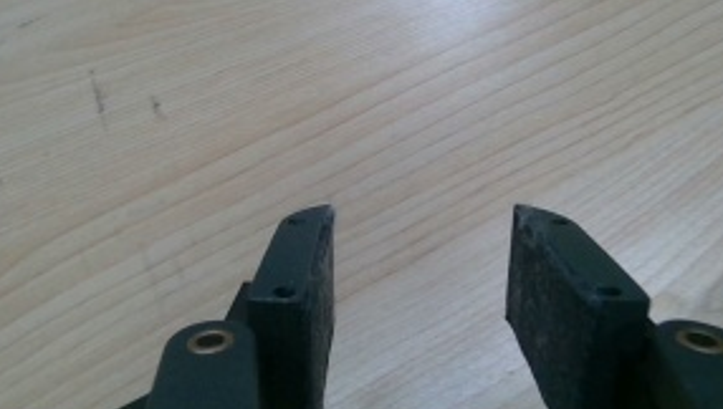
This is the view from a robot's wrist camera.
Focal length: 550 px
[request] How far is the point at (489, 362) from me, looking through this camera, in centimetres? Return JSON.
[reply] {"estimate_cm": 14.8}
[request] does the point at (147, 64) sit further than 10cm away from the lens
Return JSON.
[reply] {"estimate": true}
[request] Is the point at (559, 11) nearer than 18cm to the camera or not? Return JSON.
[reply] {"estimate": false}
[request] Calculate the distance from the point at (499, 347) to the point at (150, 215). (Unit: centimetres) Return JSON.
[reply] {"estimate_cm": 12.3}
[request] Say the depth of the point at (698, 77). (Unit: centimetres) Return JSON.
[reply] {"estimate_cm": 20.2}
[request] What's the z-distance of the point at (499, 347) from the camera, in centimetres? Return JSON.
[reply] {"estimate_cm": 15.1}
